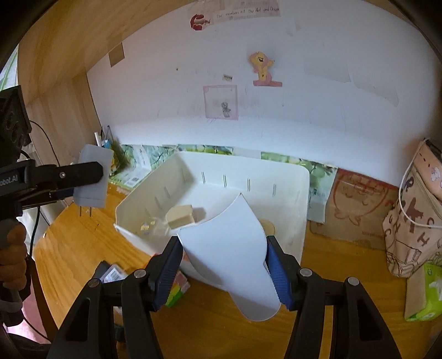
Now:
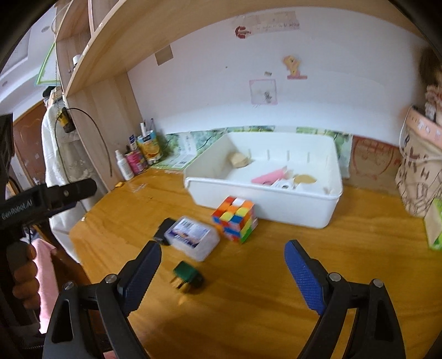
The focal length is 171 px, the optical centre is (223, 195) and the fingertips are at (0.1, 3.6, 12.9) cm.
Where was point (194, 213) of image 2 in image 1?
[130, 256]
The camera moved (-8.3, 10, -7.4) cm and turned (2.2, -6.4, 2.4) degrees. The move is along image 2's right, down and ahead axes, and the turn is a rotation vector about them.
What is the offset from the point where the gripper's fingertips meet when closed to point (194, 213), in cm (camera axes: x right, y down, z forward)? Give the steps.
In image 1: (130, 256)
Lens distortion: too large to triangulate
Depth by eye ≈ 38.3 cm
Right of the camera = (x - centre x) × depth / focal length = (194 - 223) × 38.3 / 171 = -6.5 cm
Down from the camera = (y - centre y) × depth / focal length = (213 - 195) × 38.3 / 171 = 4.0 cm
Offset = (right, down, depth) - fingertips = (-6.5, 4.0, 38.3) - (0.1, 3.6, 12.9) = (-6.6, 0.4, 25.4) cm
If I closed now, would that point be between the fingertips? no
